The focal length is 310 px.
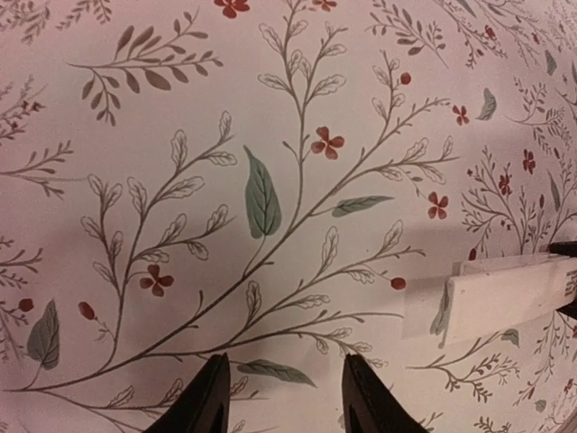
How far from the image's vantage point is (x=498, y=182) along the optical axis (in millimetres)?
147

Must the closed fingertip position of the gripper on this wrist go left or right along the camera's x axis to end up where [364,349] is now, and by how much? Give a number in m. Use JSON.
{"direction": "right", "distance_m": 0.035}

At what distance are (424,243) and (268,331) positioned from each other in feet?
0.264

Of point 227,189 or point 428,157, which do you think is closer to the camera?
point 227,189

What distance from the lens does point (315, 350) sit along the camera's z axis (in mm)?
119

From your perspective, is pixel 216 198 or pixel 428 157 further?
pixel 428 157

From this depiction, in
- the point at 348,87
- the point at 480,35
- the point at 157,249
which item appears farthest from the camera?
the point at 480,35

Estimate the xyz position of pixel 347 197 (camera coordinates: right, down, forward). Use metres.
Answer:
(0.025, -0.006, 0.125)

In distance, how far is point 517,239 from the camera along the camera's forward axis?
5.91 inches

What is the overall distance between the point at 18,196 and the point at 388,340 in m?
0.174

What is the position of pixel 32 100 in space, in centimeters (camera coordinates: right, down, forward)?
(-11.0, -4.8, 9.7)

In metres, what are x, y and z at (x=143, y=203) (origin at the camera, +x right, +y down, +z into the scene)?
(-0.053, -0.003, 0.107)

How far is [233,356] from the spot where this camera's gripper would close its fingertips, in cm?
2.9

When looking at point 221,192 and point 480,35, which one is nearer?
point 221,192

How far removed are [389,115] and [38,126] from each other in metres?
0.156

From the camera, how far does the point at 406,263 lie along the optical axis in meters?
0.130

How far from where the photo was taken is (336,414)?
0.395ft

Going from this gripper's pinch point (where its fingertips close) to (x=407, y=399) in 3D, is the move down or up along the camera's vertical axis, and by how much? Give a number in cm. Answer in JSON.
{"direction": "down", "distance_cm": 4.3}

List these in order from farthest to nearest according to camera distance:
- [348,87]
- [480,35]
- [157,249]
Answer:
1. [480,35]
2. [348,87]
3. [157,249]

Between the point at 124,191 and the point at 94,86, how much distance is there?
0.048m

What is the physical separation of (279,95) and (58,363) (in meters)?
0.149

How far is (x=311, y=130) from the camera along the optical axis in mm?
123

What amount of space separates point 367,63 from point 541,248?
16.5cm

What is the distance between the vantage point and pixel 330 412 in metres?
0.120

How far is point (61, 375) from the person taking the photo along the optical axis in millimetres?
95

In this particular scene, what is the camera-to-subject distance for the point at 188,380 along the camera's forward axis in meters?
0.107

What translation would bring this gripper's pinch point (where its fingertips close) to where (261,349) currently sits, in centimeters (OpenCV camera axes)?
(-1.0, 0.2, 2.2)
